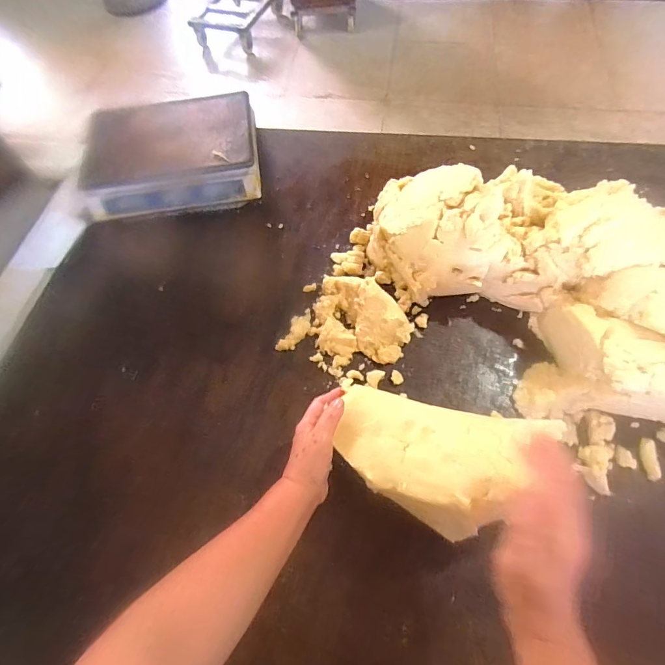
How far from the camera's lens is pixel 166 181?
2.571ft

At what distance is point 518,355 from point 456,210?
0.256 meters

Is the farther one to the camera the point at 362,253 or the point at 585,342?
the point at 362,253

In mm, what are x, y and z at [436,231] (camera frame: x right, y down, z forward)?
(162, -157, 604)

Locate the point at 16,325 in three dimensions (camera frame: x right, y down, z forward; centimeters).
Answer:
(-59.8, -1.4, 73.4)

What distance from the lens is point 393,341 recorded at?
655 millimetres

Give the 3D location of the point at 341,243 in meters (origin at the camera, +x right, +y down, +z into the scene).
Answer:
(0.018, -0.184, 0.799)

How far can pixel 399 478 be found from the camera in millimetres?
434

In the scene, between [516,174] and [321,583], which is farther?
[516,174]

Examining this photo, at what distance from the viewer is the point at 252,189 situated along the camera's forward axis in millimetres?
808

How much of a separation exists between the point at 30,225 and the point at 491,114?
212.0cm

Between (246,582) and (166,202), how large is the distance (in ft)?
2.330

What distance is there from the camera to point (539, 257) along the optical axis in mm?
592

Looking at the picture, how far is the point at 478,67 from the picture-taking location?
2244 mm

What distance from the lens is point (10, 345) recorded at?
72.2 cm

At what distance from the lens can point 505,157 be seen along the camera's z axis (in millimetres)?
849

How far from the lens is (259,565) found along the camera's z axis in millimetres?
380

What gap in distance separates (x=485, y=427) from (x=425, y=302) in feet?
0.975

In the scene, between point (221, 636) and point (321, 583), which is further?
point (321, 583)

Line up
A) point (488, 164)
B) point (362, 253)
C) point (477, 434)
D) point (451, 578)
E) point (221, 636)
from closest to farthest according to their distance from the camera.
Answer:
point (221, 636) < point (477, 434) < point (451, 578) < point (362, 253) < point (488, 164)

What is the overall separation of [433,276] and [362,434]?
0.961ft

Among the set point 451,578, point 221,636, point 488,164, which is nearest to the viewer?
point 221,636

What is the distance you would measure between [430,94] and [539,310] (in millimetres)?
2054
